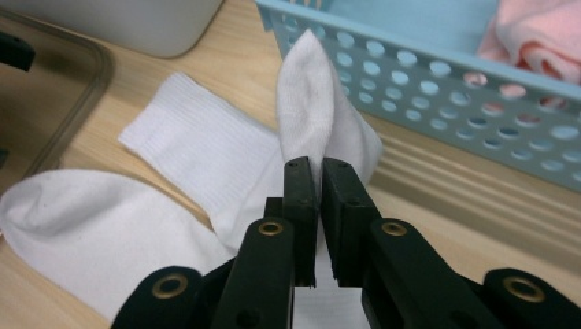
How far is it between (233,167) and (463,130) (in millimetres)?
143

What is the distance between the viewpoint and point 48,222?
0.192 meters

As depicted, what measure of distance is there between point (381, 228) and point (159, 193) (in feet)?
0.573

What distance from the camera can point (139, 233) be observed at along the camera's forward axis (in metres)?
0.197

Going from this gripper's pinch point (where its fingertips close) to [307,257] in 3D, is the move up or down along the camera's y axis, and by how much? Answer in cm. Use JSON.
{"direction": "down", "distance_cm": 1.7}

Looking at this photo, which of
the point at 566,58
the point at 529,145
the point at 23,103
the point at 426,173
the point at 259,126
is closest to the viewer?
the point at 566,58

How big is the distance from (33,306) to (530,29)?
1.070ft

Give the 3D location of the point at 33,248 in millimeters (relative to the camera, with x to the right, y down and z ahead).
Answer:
(-176, 58, 203)

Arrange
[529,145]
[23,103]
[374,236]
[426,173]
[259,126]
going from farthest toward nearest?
[23,103], [259,126], [426,173], [529,145], [374,236]

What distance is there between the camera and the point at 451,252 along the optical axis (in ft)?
0.561

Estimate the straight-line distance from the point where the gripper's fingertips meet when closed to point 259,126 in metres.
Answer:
0.108

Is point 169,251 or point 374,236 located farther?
point 169,251

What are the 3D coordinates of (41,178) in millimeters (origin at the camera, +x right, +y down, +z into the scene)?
(-158, 10, 188)

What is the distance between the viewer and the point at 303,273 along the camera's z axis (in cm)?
7.5

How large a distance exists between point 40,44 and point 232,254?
0.854 ft

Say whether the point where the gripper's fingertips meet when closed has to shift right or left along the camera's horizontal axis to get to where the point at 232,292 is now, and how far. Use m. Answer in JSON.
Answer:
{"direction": "left", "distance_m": 0.018}

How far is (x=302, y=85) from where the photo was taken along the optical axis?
96mm

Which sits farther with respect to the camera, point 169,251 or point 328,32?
point 169,251

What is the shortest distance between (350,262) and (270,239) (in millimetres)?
25

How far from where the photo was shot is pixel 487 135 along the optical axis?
0.160 meters

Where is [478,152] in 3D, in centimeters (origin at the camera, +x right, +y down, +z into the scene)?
(11.5, -0.7, 18.1)

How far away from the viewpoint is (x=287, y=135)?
9.6 centimetres

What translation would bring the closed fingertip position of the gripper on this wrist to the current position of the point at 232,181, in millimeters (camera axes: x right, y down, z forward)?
(-48, 5, 89)

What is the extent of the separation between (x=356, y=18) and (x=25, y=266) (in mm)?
295

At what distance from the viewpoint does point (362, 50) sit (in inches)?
5.67

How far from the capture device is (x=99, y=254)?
196mm
